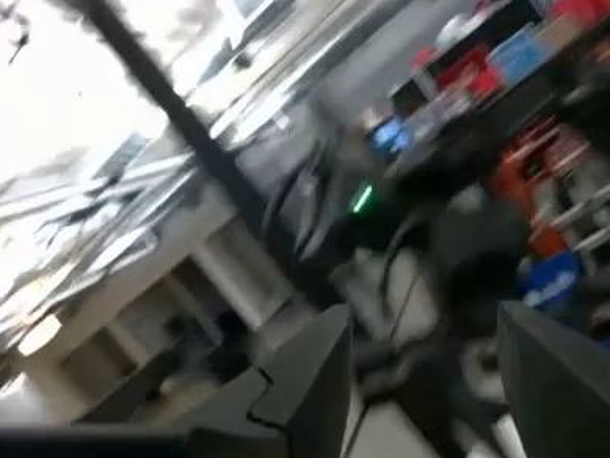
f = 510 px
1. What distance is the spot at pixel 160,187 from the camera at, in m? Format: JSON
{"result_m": 4.946}
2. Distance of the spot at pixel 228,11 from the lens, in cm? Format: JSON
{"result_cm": 395.2}
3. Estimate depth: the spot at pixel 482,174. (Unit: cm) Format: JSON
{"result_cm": 37.9}
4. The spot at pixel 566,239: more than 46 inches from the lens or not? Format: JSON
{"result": true}
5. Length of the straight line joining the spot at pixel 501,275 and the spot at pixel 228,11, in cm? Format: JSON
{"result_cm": 406.6}
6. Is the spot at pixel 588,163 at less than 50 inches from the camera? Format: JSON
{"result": false}
